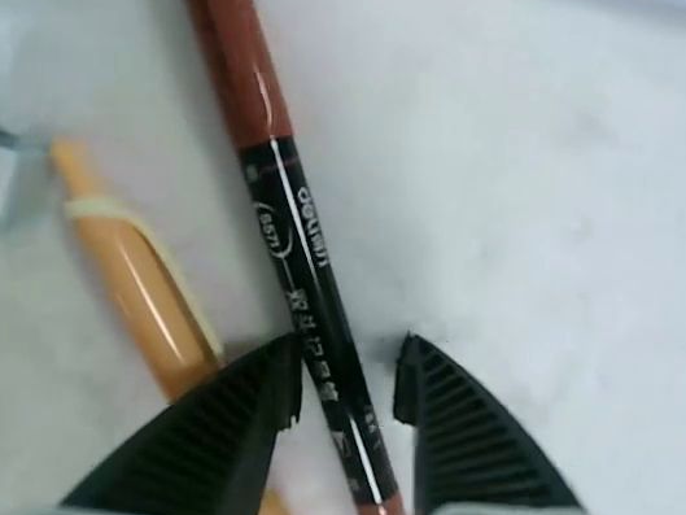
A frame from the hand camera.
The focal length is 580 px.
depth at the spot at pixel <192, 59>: 12.2 cm.
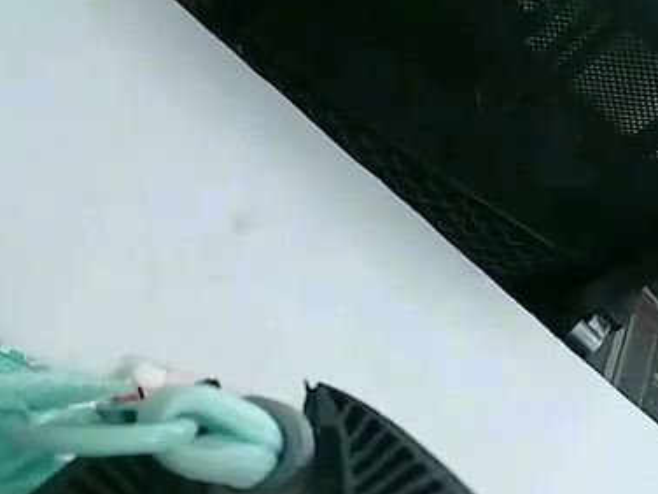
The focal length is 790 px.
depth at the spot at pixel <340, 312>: 41.7 cm.
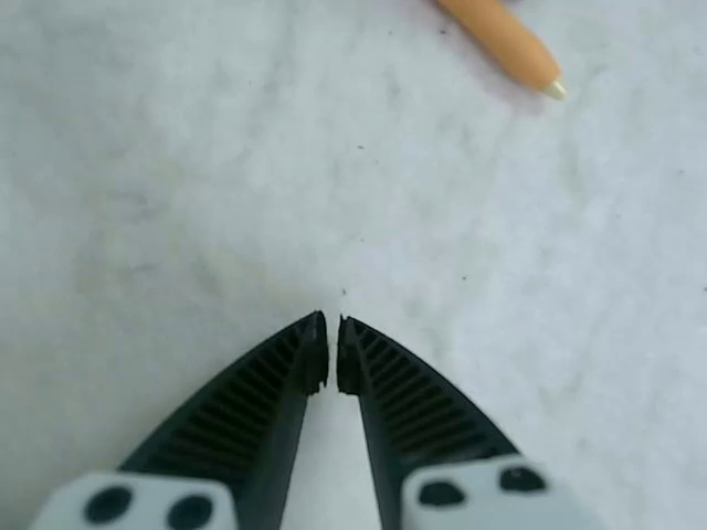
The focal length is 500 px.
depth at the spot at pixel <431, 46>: 15.8 cm.
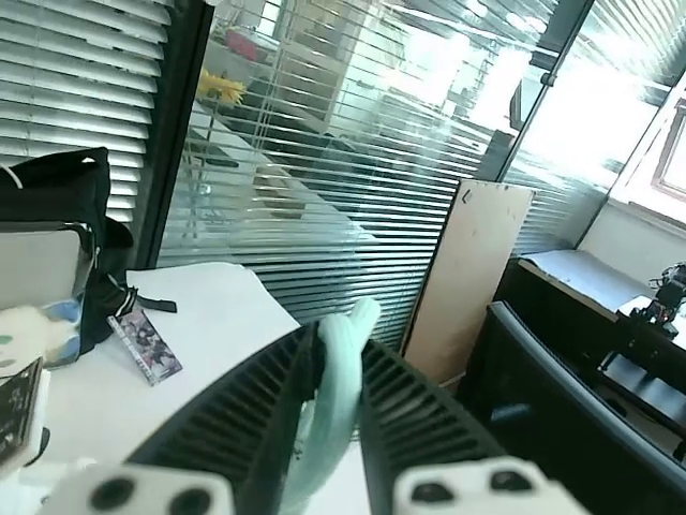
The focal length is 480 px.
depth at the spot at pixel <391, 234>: 115.7 cm.
